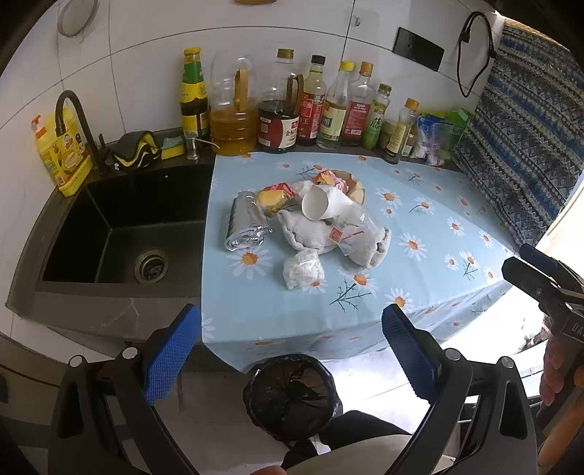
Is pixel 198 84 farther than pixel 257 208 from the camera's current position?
Yes

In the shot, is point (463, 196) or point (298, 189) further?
point (463, 196)

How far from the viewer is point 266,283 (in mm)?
318

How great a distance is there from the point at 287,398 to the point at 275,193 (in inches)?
24.06

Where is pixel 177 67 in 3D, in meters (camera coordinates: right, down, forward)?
(-0.279, -0.427, 0.365)

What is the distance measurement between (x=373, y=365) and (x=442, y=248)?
0.91 meters

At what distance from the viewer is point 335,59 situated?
419mm

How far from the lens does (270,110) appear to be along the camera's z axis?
435 millimetres

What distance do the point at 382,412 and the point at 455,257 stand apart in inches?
38.84

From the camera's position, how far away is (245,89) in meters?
0.38

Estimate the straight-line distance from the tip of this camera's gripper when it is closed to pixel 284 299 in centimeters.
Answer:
18.2

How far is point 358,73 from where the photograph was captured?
1.457 ft

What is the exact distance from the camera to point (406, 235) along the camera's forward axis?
0.41m

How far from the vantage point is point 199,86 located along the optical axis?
0.38 m

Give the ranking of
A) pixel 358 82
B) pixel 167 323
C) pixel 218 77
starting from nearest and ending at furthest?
pixel 167 323, pixel 218 77, pixel 358 82

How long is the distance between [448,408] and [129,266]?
0.67 metres

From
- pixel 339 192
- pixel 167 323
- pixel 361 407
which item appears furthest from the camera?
pixel 361 407

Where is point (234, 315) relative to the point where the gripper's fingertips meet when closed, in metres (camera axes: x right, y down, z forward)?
(-0.079, 0.061, 0.153)

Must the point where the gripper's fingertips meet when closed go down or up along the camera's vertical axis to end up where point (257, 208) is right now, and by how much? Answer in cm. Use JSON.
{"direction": "up", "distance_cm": 8.9}

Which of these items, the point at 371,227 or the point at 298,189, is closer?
the point at 371,227

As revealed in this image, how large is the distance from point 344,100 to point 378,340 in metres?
0.57

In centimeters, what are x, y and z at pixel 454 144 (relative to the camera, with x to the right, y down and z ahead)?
(58.4, -36.3, 60.6)

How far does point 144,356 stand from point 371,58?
683 millimetres

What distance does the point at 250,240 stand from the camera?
33.0cm

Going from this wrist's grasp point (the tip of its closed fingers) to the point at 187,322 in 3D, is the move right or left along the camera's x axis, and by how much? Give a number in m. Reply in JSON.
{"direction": "left", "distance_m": 0.050}

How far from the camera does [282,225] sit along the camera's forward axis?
347mm

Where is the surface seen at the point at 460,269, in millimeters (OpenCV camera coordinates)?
(349, 54, 375)
